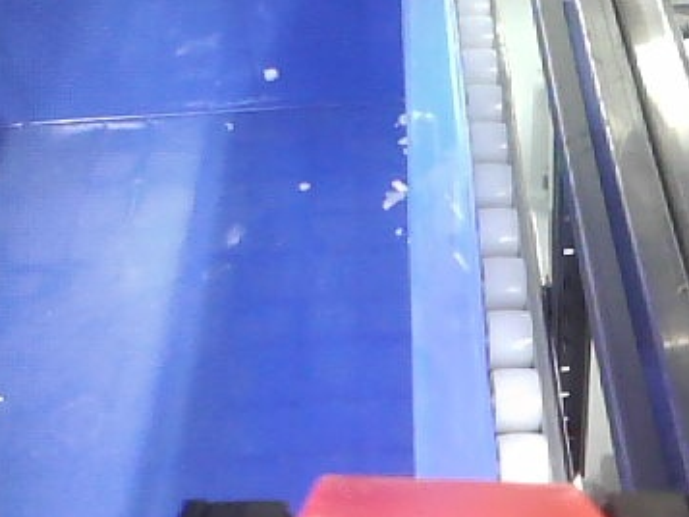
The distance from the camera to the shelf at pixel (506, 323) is 35 cm.
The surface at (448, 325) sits 24 cm from the camera.
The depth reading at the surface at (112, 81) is 58 cm.
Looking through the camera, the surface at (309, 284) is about 48 cm away.
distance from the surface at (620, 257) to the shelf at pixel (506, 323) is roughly 15 cm
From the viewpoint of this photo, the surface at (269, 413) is 43 cm away.
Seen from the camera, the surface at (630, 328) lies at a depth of 45 cm.
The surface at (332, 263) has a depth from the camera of 49 cm.
